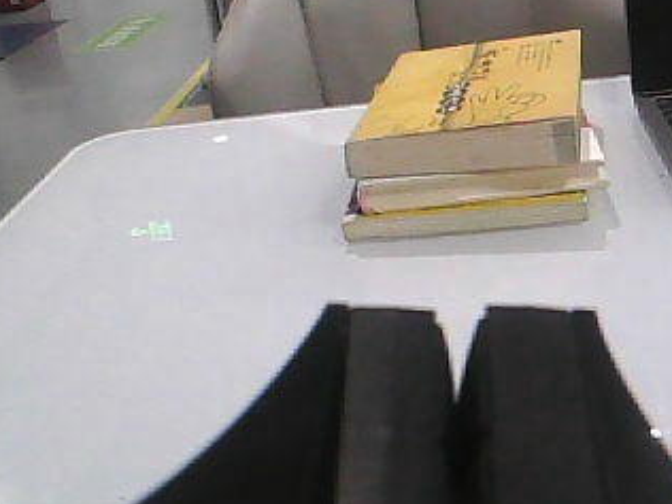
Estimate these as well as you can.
Between the point at (532, 5) and the point at (307, 190), what's the distance, in cm?
Answer:
I get 50.8 cm.
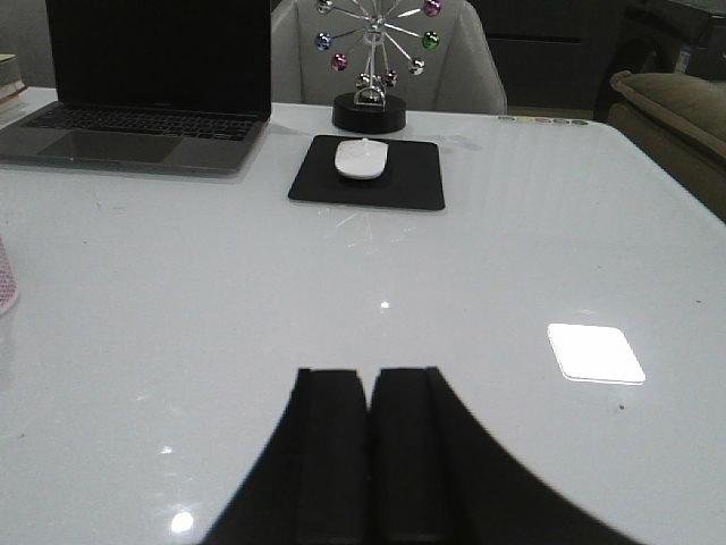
Between the point at (170, 157) and the point at (567, 382), what's the distance, in cm?
Answer:
I get 48.0 cm.
